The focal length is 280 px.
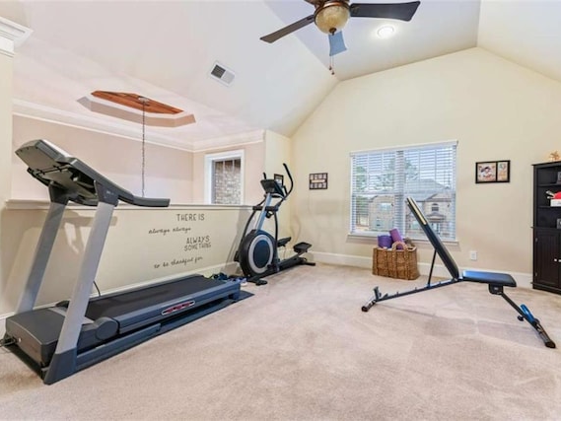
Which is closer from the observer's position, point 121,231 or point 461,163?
point 121,231

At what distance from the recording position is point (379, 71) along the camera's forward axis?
473cm

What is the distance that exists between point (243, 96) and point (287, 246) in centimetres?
287

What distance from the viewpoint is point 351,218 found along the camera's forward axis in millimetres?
5059

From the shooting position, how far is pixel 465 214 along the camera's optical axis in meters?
4.10

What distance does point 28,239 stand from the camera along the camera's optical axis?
7.68 ft

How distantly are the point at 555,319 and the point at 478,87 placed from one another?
3135 mm

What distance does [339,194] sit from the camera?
5150 millimetres

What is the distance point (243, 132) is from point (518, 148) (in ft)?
14.0

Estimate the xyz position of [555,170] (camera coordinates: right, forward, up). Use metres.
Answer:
(3.47, 3.49, 0.51)

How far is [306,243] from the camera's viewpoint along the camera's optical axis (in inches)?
210

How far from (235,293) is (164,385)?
1471 millimetres

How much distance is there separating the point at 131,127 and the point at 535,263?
22.1 ft

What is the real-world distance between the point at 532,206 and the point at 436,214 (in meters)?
1.13

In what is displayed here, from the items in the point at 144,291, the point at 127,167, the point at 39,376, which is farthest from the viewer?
the point at 127,167

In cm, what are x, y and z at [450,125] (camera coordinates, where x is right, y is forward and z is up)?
(256, 418, 128)

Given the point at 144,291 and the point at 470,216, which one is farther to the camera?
the point at 470,216

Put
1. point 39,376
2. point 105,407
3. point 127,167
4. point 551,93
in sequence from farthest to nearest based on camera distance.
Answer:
point 127,167
point 551,93
point 39,376
point 105,407

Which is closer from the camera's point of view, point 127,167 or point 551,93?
point 551,93

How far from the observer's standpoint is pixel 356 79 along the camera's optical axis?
4961mm

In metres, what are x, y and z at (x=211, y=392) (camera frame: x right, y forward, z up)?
(-0.40, 1.61, -1.05)

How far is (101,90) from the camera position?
3.59 m

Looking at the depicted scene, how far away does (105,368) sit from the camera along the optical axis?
6.07 ft
